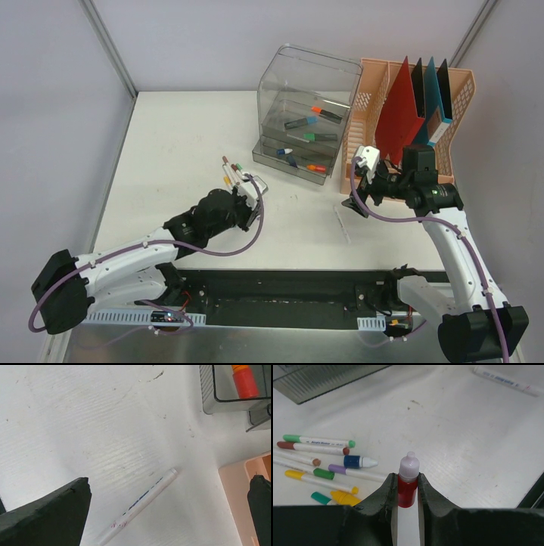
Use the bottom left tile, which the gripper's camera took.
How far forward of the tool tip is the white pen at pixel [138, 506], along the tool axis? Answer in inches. 3
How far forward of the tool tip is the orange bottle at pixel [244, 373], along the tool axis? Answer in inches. 6
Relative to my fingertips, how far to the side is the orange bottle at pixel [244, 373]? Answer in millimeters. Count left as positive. -78
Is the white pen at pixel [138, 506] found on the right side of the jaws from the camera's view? Nope.
